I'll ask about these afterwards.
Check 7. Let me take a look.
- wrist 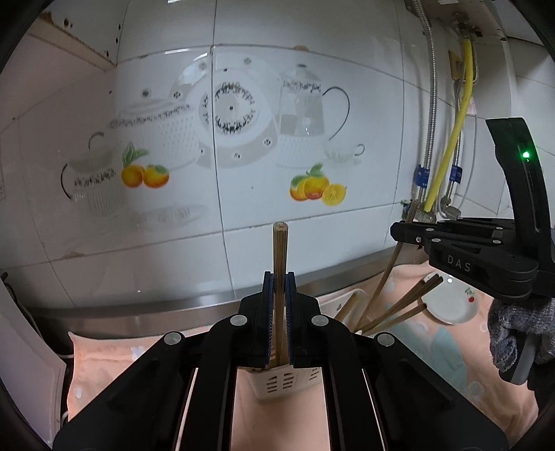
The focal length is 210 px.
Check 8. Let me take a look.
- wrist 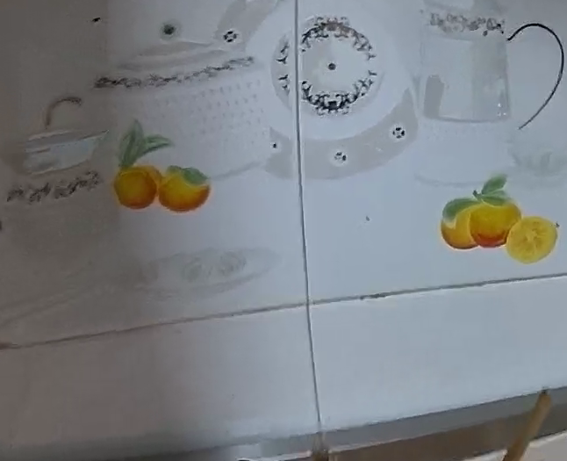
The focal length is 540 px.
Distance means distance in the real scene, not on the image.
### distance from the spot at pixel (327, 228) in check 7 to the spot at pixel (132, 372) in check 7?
I'd say 33.6 cm.

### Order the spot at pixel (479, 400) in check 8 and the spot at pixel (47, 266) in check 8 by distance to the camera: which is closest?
Closer: the spot at pixel (47, 266) in check 8

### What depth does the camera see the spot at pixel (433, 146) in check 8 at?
Looks like 36.2 cm.

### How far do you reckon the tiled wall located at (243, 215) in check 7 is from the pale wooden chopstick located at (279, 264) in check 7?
It comes to 18.8 cm.

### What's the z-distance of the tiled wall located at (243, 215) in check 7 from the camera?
Looks like 29.1 cm.

